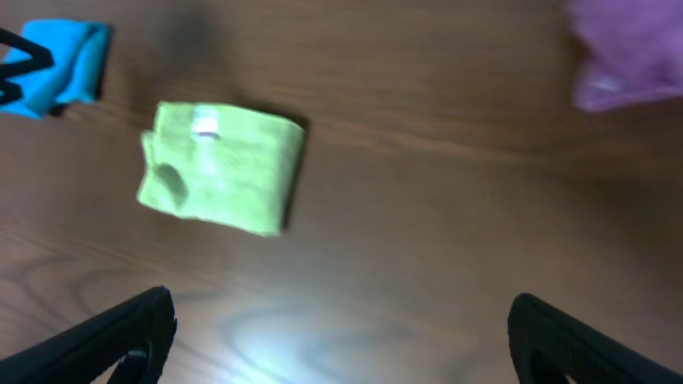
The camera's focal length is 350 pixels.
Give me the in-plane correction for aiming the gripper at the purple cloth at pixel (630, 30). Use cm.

right 28.3, up 7.4

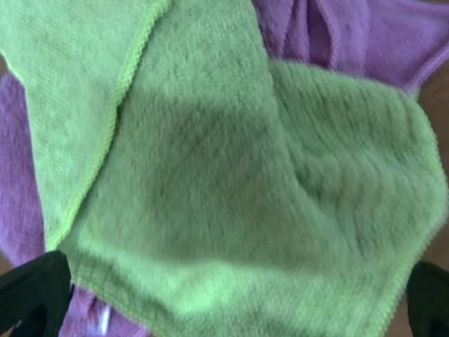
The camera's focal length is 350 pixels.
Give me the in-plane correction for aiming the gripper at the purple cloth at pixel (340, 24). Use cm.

right 4.8, up 6.0

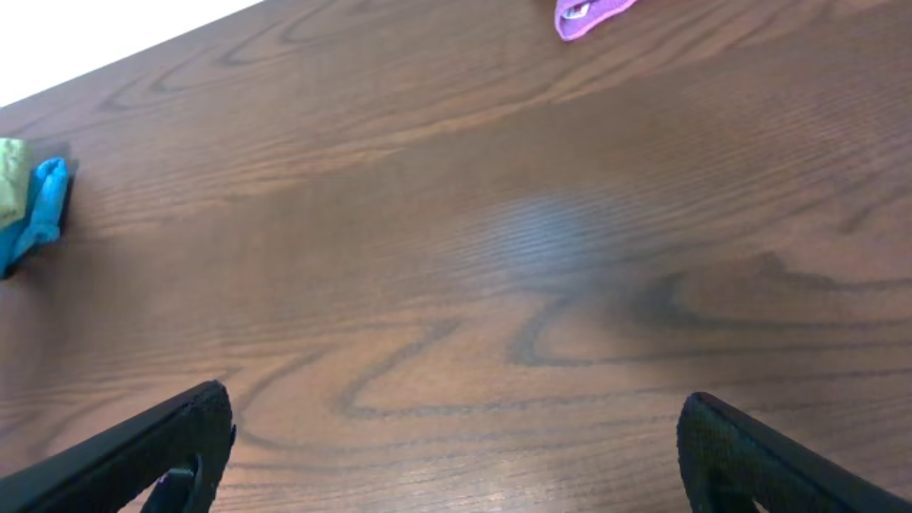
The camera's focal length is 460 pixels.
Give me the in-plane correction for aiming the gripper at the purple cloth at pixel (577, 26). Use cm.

right 11.5, up 8.7

